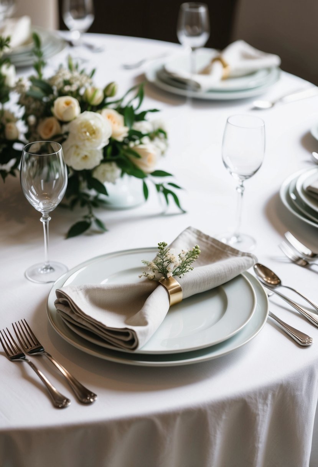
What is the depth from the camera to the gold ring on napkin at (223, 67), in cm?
179.1
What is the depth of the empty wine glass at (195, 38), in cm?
176.1
